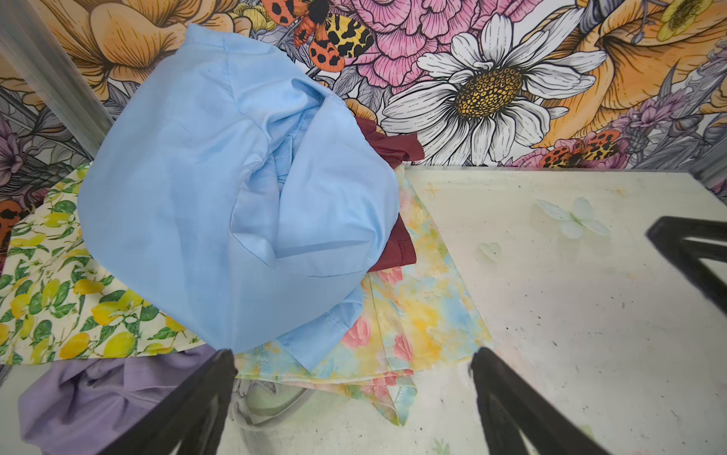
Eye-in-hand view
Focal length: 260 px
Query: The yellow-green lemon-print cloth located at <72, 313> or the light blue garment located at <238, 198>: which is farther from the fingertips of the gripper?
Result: yellow-green lemon-print cloth
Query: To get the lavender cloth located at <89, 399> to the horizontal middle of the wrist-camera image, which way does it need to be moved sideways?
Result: right
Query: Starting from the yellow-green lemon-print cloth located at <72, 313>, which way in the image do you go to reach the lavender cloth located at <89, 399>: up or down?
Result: down
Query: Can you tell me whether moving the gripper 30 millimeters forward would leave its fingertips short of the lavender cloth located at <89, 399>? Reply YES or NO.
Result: YES.
